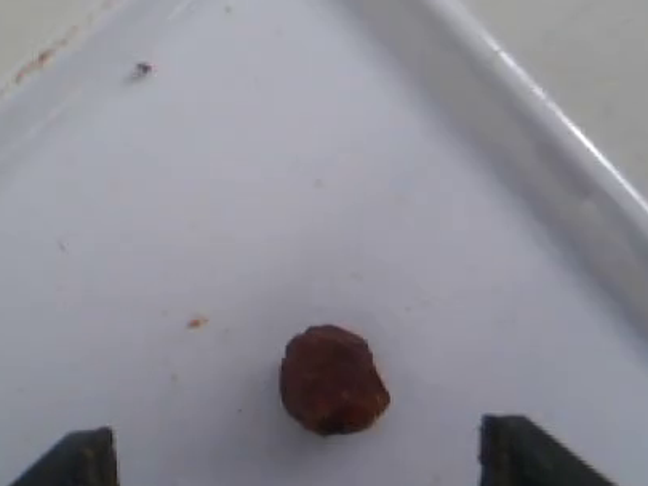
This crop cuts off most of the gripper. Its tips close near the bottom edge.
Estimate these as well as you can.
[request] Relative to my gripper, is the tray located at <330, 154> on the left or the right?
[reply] right
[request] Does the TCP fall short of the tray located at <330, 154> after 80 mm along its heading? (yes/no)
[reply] yes
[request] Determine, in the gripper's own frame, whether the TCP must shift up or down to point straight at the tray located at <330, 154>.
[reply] up
